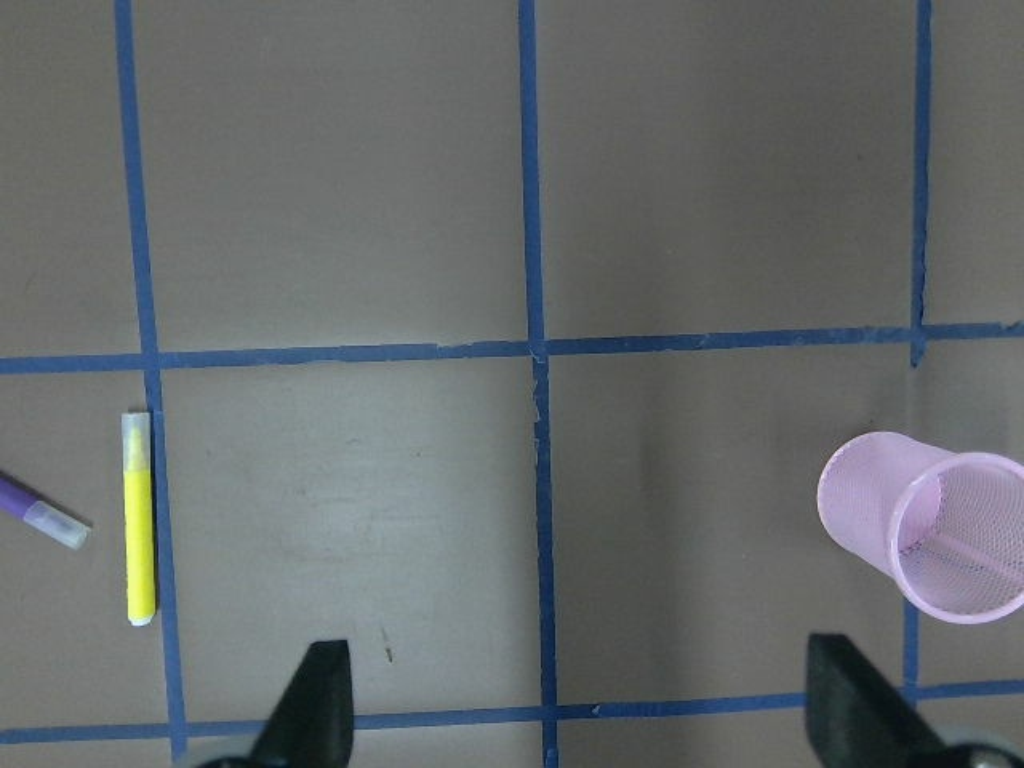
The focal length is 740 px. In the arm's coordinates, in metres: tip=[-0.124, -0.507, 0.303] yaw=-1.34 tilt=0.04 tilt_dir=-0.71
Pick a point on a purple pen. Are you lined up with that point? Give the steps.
Purple pen: pixel (20, 503)
Going straight down, the gripper lands at: (521, 437)
Offset right in the image ≈ -0.311 m
Offset up in the image ≈ -0.035 m
Image right, in the arm's axes = (cos(yaw), sin(yaw)) = (cos(-1.34), sin(-1.34)) = (0.229, -0.973)
Image up, in the arm's axes = (-sin(yaw), cos(yaw)) = (0.973, 0.229)
Move = offset right * image right + offset up * image up = -0.311 * (0.229, -0.973) + (-0.035) * (0.973, 0.229) = (-0.105, 0.295) m
Target = tip + move = (-0.124, -0.507) + (-0.105, 0.295) = (-0.229, -0.212) m
Length of the move = sqrt((-0.105)^2 + 0.295^2) = 0.313 m
Lined up (within 0.02 m)? 0.313 >= 0.02, so no
